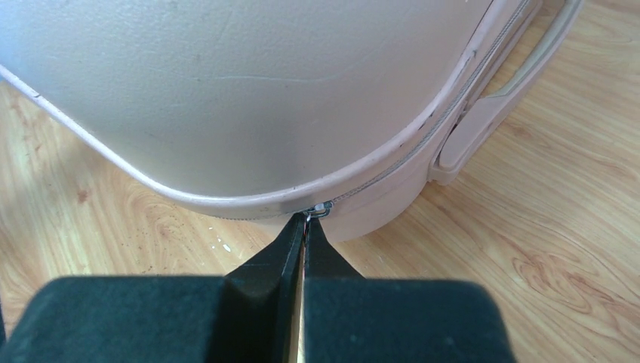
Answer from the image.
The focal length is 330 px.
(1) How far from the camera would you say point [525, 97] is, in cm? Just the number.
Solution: 25.5
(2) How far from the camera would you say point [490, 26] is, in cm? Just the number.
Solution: 11.0
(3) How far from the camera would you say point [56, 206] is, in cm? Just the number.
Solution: 35.4
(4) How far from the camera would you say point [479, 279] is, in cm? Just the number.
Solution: 21.1
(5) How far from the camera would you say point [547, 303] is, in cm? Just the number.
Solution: 19.6
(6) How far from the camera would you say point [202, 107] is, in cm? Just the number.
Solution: 8.3
